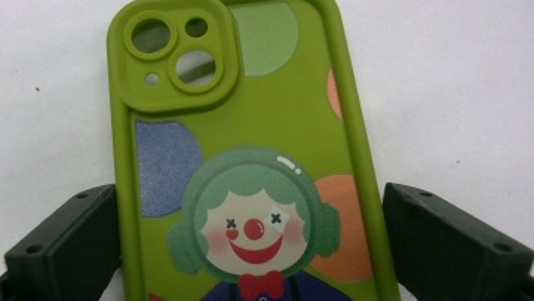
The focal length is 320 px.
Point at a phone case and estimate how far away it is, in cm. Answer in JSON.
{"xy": [260, 272], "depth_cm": 8.4}
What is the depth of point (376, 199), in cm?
8.6
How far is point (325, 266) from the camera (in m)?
0.084
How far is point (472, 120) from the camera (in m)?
0.110
